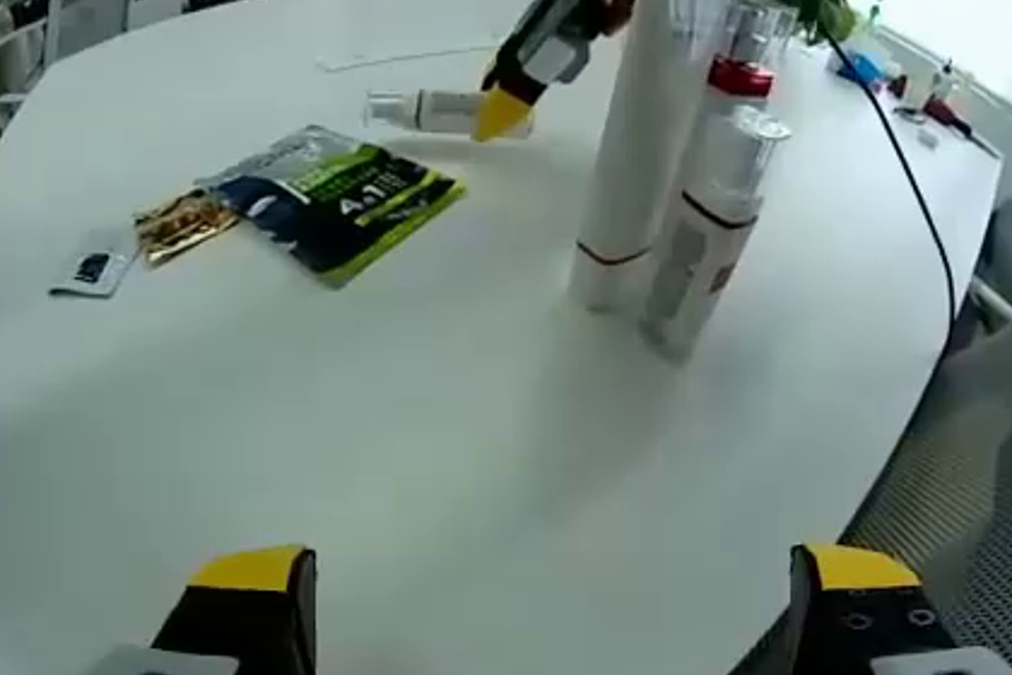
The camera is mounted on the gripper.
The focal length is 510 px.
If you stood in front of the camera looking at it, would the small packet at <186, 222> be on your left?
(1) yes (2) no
(2) no
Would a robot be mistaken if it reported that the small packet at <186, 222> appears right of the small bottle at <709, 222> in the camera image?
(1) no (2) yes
(2) yes
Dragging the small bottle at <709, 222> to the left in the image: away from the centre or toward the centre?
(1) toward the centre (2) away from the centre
(1) toward the centre
